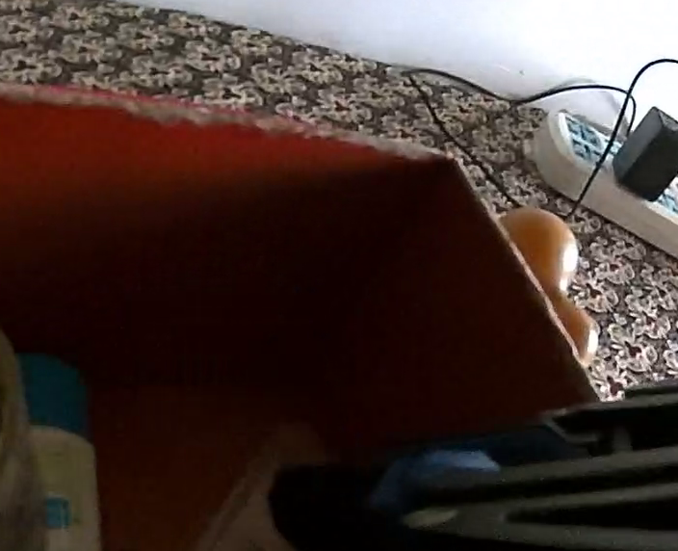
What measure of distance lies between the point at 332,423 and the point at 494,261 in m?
0.10

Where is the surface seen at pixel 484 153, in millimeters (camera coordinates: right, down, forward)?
(113, -96, 547)

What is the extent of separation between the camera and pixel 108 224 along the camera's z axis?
0.670 feet

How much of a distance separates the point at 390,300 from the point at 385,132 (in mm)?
279

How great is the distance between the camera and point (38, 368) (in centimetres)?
22.6

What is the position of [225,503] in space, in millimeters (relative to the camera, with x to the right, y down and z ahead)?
(-39, 79, 238)

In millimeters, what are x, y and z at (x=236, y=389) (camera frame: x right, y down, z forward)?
(-40, 45, 278)

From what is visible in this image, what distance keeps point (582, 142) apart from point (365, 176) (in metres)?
0.40

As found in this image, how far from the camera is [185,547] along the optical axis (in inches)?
8.66

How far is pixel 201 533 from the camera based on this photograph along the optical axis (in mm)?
227

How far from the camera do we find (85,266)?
0.21 m

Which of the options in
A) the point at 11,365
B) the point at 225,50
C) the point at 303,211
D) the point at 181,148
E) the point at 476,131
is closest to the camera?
the point at 11,365

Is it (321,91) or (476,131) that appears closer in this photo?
(321,91)

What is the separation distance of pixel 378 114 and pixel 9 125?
14.78 inches

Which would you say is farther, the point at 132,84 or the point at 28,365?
the point at 132,84

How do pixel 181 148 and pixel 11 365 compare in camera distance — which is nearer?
pixel 11 365

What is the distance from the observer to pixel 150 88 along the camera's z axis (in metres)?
0.43

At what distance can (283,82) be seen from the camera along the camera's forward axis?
1.626 ft

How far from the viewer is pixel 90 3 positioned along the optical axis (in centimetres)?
47.9

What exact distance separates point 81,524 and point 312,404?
0.11m

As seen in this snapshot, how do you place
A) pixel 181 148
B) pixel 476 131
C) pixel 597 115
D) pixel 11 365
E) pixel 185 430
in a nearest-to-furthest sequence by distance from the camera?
pixel 11 365, pixel 181 148, pixel 185 430, pixel 476 131, pixel 597 115

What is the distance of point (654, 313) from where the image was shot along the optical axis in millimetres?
489

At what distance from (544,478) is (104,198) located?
15.0cm
